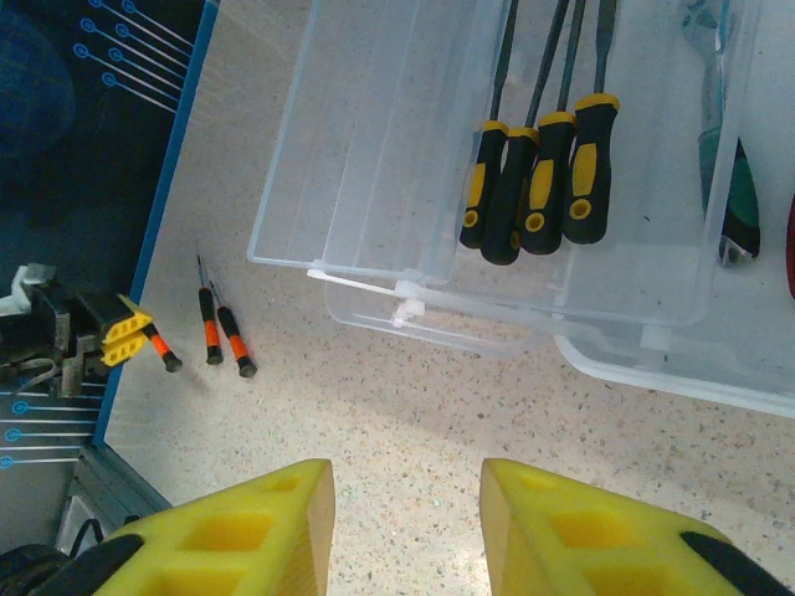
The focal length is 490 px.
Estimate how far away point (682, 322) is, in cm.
15.1
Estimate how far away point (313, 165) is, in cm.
26.3
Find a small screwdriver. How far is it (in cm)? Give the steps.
Position in the image: (542, 216)
Edges: (539, 124), (575, 129)
Size in pixels = sqrt((575 - 539)^2 + (129 - 124)^2) = 36 px
Physical size ≈ 1.5 cm
Depth = focal length * physical size / size in pixels = 490 * 1.5 / 36 = 20.4 cm
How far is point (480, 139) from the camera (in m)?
0.230
